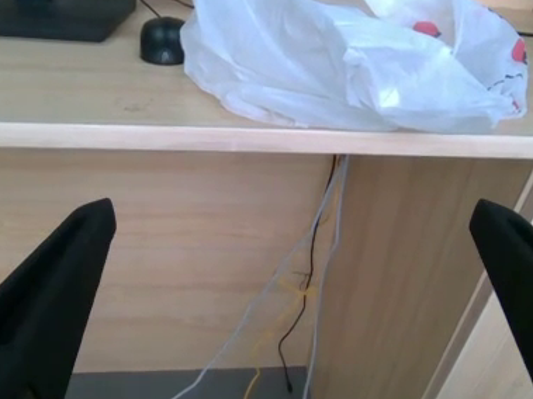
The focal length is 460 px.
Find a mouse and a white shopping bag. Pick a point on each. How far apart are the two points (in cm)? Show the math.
Mouse: at (161, 40), depth ≈ 42.3 cm
White shopping bag: at (362, 49), depth ≈ 29.4 cm
Offset in the image plane ≈ 16.7 cm
Depth offset = 42.3 - 29.4 = 12.9 cm
Total distance = sqrt(offset in the image plane^2 + depth offset^2) = sqrt(16.7^2 + 12.9^2) = 21.1 cm
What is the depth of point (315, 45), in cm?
30.9
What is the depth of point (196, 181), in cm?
83.4
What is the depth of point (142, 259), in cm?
93.8
